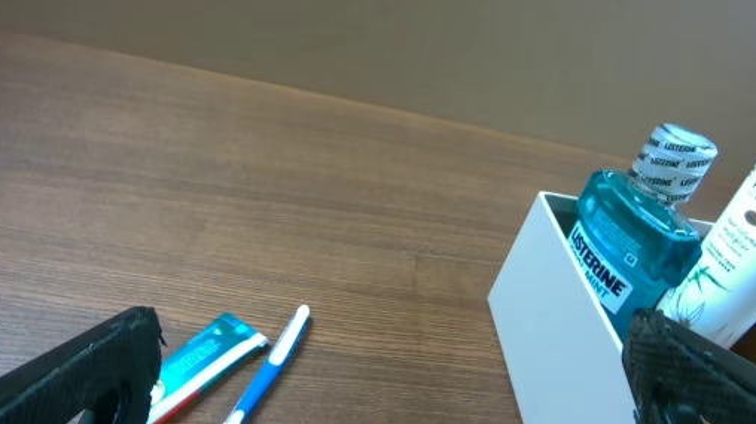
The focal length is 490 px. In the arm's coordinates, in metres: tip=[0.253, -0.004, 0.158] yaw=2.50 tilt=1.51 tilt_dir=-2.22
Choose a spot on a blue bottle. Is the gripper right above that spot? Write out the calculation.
Blue bottle: at (634, 238)
Spot straight below the gripper: below the picture
Error right in the picture ≈ 0.142 m
Error up in the picture ≈ 0.135 m
Picture right, in the arm's axes = (cos(yaw), sin(yaw)) = (cos(2.50), sin(2.50)) = (-0.801, 0.598)
Picture up, in the arm's axes = (-sin(yaw), cos(yaw)) = (-0.598, -0.801)
Move = error right × picture right + error up × picture up = 0.142 × (-0.801, 0.598) + 0.135 × (-0.598, -0.801) = (-0.194, -0.023) m
New position = tip + move = (0.253, -0.004) + (-0.194, -0.023) = (0.059, -0.027) m
Length of the move = √((-0.194)² + (-0.023)²) = 0.195 m
Lined up (within 0.02 m)? 0.195 ≥ 0.02, so no
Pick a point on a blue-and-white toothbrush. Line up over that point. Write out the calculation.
Blue-and-white toothbrush: at (293, 332)
Spot straight below the gripper: below the picture
Error right in the picture ≈ -0.021 m
Error up in the picture ≈ 0.130 m
Picture right, in the arm's axes = (cos(yaw), sin(yaw)) = (cos(2.50), sin(2.50)) = (-0.801, 0.598)
Picture up, in the arm's axes = (-sin(yaw), cos(yaw)) = (-0.598, -0.801)
Move = error right × picture right + error up × picture up = -0.021 × (-0.801, 0.598) + 0.130 × (-0.598, -0.801) = (-0.061, -0.117) m
New position = tip + move = (0.253, -0.004) + (-0.061, -0.117) = (0.192, -0.121) m
Length of the move = √((-0.061)² + (-0.117)²) = 0.132 m
Lined up before moving (within 0.02 m)? 0.132 ≥ 0.02, so no
